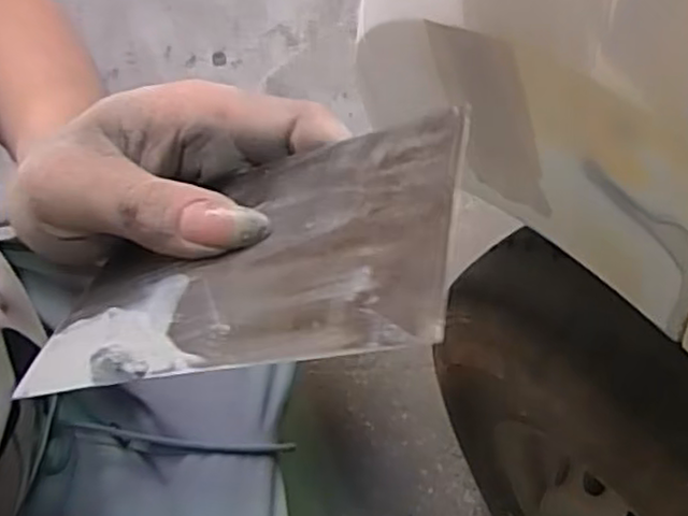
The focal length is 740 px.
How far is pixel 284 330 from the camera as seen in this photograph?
184 mm

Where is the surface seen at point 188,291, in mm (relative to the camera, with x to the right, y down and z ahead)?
(-45, 10, 216)

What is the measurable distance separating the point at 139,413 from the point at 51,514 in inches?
3.49

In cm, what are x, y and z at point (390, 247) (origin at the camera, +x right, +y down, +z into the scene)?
(1.2, -0.3, 18.3)

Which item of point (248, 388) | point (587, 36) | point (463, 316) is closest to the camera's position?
point (587, 36)

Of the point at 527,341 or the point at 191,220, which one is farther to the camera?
the point at 527,341

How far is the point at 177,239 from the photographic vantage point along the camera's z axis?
22.0 cm

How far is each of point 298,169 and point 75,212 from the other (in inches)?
2.72

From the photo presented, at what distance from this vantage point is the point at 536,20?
220mm

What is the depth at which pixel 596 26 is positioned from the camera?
195 mm

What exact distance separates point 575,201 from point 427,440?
64.8cm

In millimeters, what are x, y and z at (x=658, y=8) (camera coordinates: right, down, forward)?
(76, -60, 176)

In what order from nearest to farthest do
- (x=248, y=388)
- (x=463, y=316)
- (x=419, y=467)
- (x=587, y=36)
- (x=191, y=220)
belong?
(x=587, y=36)
(x=191, y=220)
(x=463, y=316)
(x=248, y=388)
(x=419, y=467)

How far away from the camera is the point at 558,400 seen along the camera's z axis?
404 mm

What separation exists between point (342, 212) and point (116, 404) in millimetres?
432

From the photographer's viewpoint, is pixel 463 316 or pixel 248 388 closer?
pixel 463 316

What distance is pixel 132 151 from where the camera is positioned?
238mm

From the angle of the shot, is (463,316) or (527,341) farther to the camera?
(463,316)

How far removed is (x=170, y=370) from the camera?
200mm

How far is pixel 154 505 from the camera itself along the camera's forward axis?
1.773ft

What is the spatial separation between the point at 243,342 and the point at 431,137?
0.244 ft

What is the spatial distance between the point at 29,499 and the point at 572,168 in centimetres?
46.2

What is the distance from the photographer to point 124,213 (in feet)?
0.730
